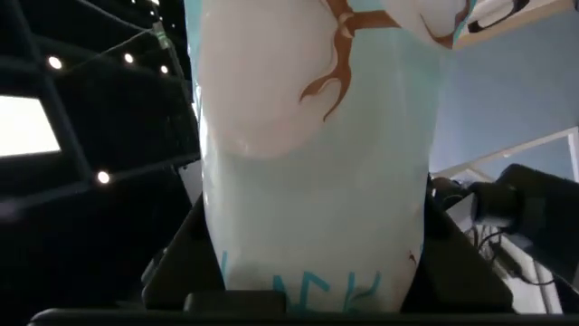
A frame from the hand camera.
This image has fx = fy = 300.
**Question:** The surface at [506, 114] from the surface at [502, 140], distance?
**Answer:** 16 cm

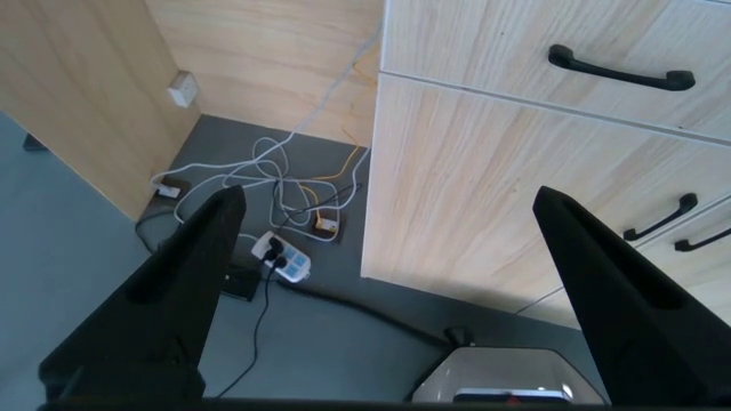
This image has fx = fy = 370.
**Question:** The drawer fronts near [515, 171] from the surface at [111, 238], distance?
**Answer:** 108 cm

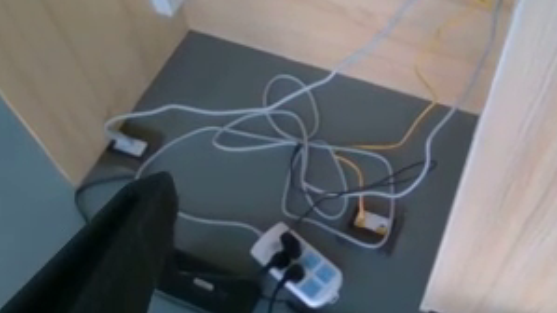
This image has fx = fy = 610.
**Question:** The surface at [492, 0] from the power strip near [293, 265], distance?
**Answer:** 55 cm

